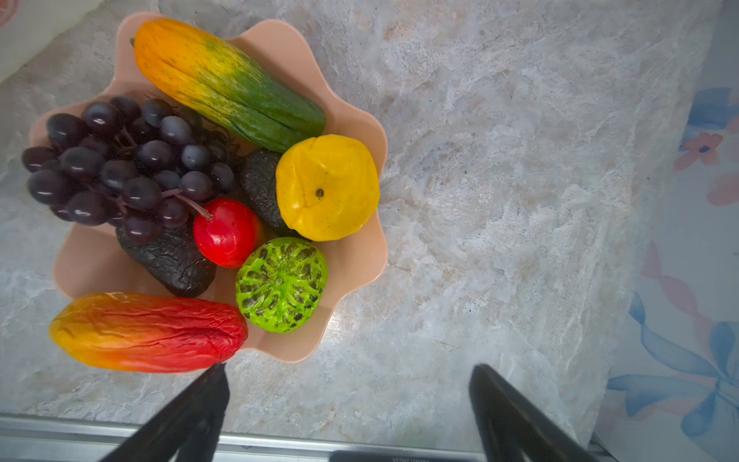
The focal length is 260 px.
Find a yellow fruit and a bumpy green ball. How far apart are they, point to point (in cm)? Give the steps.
Yellow fruit: at (327, 170), depth ~ 16.4 cm
Bumpy green ball: at (283, 273), depth ~ 18.9 cm
Difference in the image plane ~ 7.3 cm
Depth difference = 18.9 - 16.4 = 2.5 cm
Total distance = sqrt(difference in the image plane**2 + depth difference**2) = sqrt(7.3**2 + 2.5**2) = 7.7 cm
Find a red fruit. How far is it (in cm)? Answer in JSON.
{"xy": [227, 235], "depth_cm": 18.8}
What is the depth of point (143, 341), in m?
0.170
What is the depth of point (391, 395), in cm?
31.0
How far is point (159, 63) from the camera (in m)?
0.171
